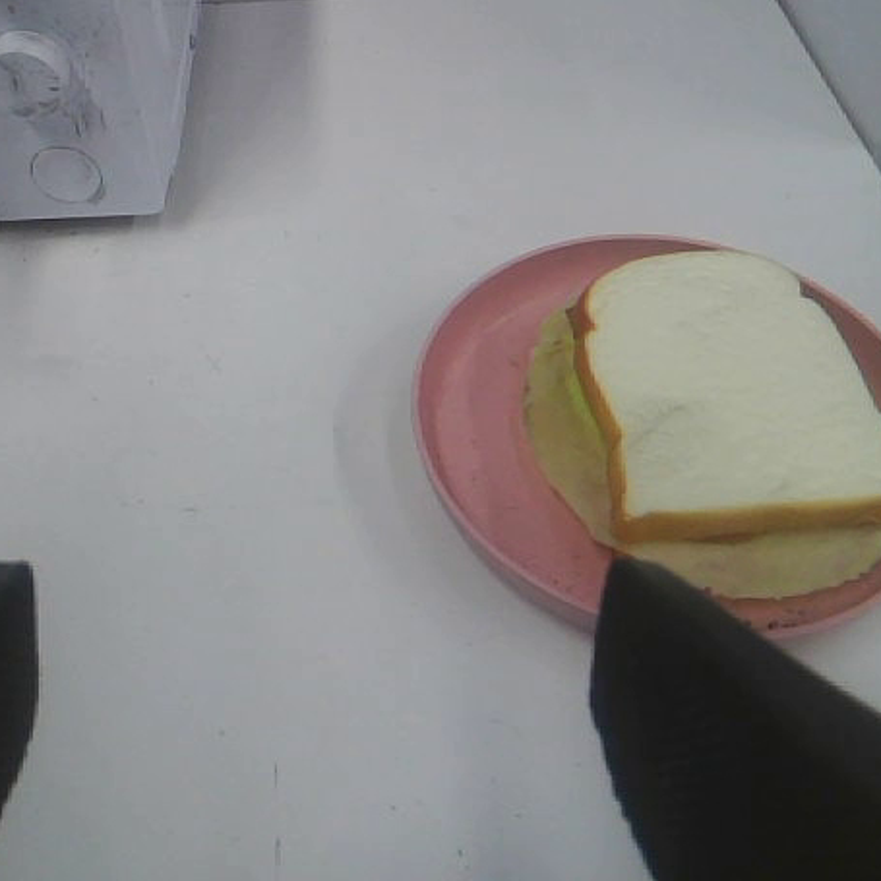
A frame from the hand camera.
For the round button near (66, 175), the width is 1.4 inches.
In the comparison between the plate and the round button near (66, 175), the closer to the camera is the plate.
